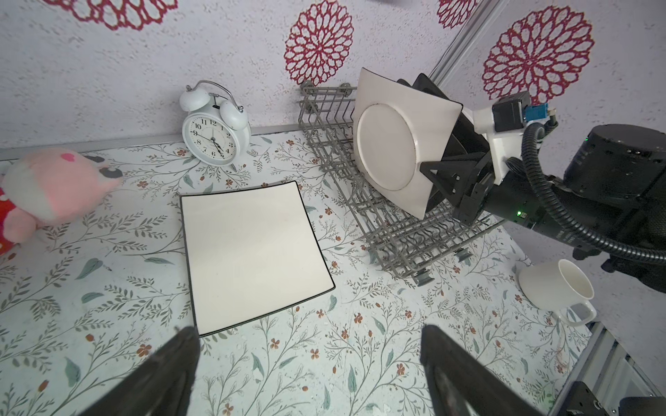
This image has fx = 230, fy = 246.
Is the pink plush toy located at (54, 188) left or right of the robot hand?
a. left b. right
a. left
What is the depth gap between the gripper fingertips and the pink plush toy located at (54, 188), along the approach direction only?
a. 29in b. 16in c. 8in
c. 8in
